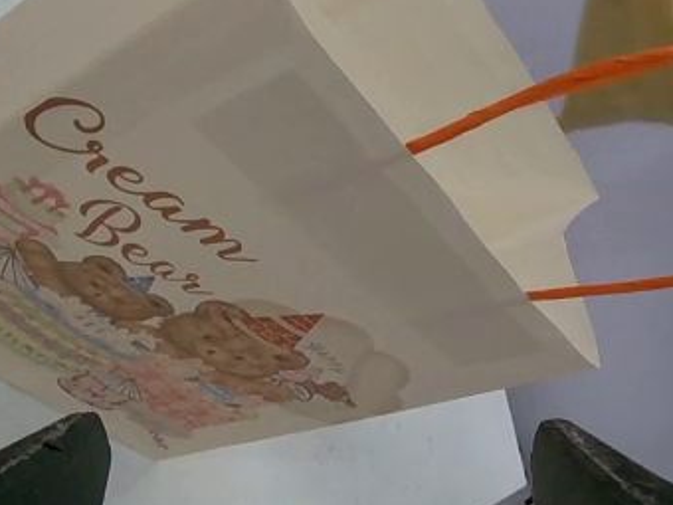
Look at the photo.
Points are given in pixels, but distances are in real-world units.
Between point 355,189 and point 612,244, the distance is 675mm.
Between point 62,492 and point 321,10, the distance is 135mm.
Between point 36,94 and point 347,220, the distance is 99mm.
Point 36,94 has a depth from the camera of 235mm.
